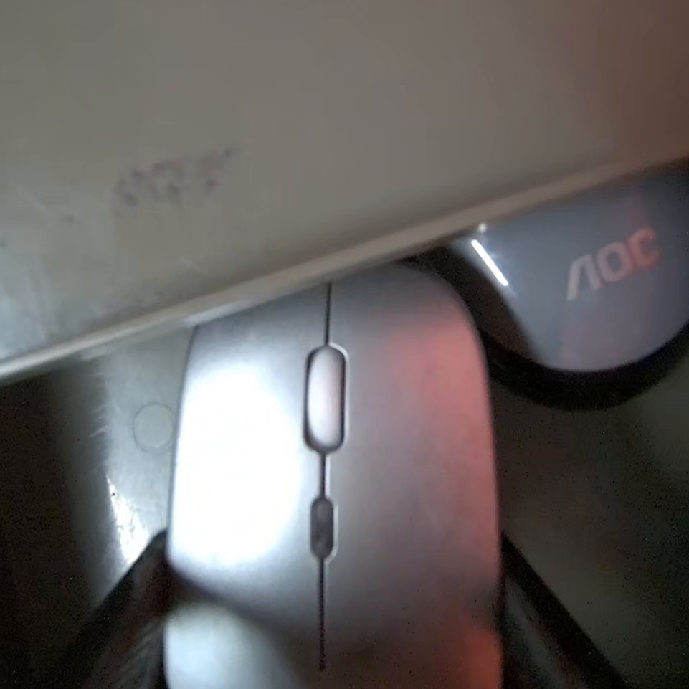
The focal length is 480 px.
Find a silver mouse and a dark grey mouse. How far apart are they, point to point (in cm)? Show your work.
Silver mouse: at (333, 519), depth ≈ 8.8 cm
Dark grey mouse: at (581, 280), depth ≈ 8.8 cm
Difference across the image ≈ 6.1 cm
Depth difference = 8.8 − 8.8 = 0.0 cm
Total distance = √(difference across the image² + depth difference²) = √(6.1² + 0.0²) = 6.1 cm
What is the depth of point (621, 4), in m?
0.065
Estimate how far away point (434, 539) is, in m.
0.087
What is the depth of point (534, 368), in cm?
9.4
